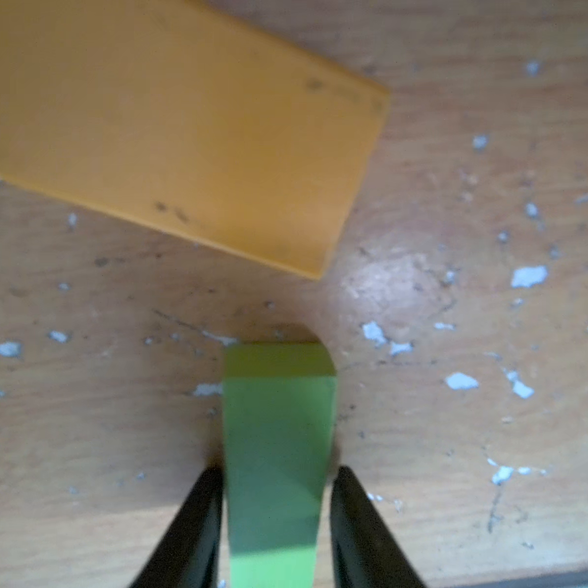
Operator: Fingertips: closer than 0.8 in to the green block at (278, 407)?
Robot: no
